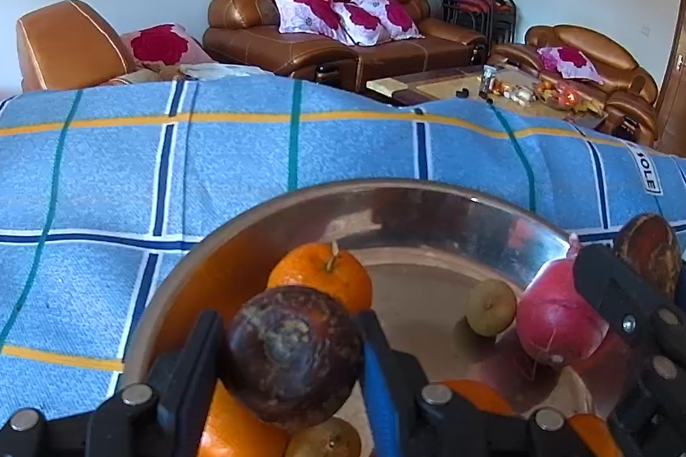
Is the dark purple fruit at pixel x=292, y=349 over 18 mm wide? yes
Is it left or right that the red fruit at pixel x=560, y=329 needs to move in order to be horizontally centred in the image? left
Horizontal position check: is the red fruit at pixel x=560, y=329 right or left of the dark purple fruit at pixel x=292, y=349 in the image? right
